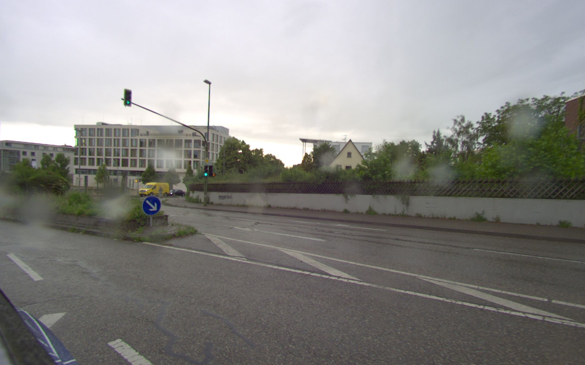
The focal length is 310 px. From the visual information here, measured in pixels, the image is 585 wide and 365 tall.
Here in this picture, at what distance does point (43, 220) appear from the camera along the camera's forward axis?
12384mm

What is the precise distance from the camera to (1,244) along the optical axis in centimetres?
802

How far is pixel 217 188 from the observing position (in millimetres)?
25376

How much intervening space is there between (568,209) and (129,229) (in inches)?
566

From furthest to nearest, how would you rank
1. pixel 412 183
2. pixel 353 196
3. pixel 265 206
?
pixel 265 206
pixel 353 196
pixel 412 183

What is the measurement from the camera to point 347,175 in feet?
55.1

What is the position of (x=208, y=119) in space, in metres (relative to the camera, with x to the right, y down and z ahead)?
(-7.11, -5.20, 25.88)

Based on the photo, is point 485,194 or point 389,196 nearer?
point 485,194

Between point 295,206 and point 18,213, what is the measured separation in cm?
1370

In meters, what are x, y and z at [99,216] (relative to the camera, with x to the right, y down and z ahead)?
(-6.45, 1.11, 10.25)

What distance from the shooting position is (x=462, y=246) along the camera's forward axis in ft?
41.5

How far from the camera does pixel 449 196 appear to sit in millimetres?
13763

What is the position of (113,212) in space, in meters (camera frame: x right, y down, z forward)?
(-5.59, 0.92, 9.59)

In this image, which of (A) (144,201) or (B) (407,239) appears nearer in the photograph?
(A) (144,201)

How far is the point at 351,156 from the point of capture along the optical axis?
187 ft

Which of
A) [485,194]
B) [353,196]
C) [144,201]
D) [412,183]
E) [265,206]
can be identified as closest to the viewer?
[144,201]

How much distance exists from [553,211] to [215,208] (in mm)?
19870

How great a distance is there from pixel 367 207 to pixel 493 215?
212 inches

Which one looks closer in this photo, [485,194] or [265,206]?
[485,194]

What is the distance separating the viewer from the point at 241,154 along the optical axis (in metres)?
57.2

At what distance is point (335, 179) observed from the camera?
18153 mm

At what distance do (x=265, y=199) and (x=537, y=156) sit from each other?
1449cm

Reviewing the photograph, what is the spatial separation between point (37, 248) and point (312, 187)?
13.1m
